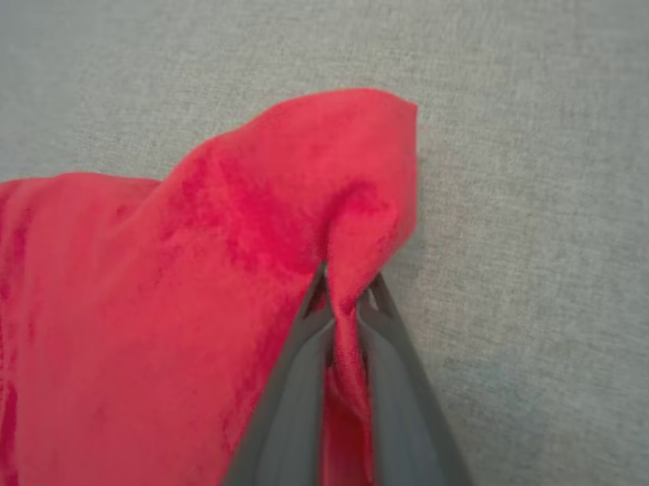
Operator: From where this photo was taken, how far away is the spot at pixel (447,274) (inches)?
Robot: 5 inches
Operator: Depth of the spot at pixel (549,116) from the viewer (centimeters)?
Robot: 13 centimeters
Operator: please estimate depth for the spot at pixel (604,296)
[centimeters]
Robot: 11 centimeters
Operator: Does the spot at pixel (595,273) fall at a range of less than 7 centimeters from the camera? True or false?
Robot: False
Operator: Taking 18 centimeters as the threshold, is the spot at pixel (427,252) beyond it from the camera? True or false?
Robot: False
